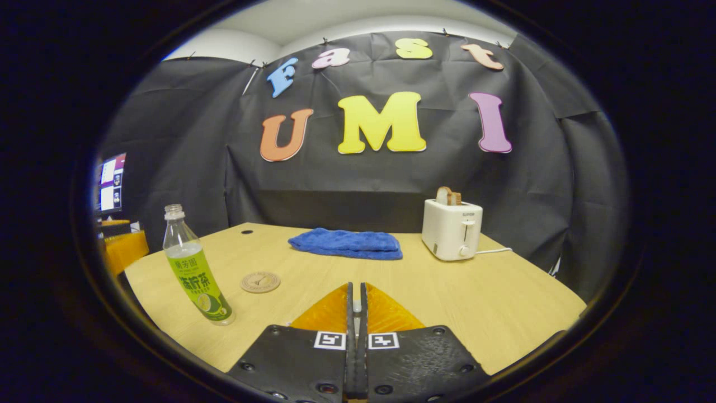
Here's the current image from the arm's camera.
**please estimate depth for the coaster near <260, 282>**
Roughly 313 mm.

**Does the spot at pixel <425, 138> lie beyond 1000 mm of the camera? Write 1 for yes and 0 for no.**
0

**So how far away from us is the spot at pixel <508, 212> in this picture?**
Roughly 550 mm.

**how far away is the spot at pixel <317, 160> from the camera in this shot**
Roughly 751 mm.

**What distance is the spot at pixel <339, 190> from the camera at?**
Roughly 733 mm.

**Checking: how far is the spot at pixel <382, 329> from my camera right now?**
Roughly 77 mm.

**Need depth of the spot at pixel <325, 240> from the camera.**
Roughly 591 mm.

